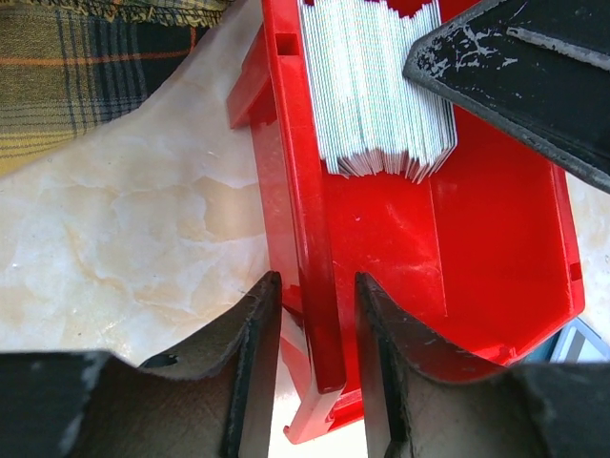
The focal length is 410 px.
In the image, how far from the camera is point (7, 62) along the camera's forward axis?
0.471 feet

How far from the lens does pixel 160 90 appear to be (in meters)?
0.186

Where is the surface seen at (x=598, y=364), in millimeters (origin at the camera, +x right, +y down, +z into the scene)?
(24, 11, 33)

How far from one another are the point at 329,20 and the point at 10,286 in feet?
0.512

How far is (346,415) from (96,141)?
0.514 ft

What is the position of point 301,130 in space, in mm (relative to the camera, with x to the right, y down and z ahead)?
(-1, -30, 125)

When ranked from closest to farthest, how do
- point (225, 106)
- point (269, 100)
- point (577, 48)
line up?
point (577, 48) → point (269, 100) → point (225, 106)

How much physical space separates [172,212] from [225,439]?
0.455 ft

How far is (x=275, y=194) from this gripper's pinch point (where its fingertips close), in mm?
47

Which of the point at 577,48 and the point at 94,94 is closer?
the point at 577,48

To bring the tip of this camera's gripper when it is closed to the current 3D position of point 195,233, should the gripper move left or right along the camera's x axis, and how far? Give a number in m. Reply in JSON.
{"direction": "left", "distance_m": 0.054}

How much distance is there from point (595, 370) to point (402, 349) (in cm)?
4.9

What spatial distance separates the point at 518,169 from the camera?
17.4 cm

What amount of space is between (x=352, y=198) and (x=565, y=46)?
12.5 centimetres

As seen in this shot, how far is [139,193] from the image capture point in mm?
181

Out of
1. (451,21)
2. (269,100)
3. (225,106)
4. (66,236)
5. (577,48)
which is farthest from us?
(225,106)

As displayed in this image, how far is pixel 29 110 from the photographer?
146 millimetres

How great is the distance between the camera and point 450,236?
0.727 ft

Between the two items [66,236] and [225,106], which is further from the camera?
[225,106]

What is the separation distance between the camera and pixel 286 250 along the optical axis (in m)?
0.168

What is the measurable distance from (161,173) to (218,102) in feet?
0.141

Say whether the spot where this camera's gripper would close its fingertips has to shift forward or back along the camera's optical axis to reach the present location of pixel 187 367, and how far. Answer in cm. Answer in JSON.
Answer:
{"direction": "back", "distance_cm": 8.3}

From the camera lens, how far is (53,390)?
0.106 ft

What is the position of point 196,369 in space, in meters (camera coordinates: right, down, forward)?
(-0.017, 0.022, 0.065)

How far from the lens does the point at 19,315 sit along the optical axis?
0.538 ft

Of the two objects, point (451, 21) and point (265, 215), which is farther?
point (265, 215)

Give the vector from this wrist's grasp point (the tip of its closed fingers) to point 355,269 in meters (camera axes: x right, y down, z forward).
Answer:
(0.021, 0.002, 0.065)
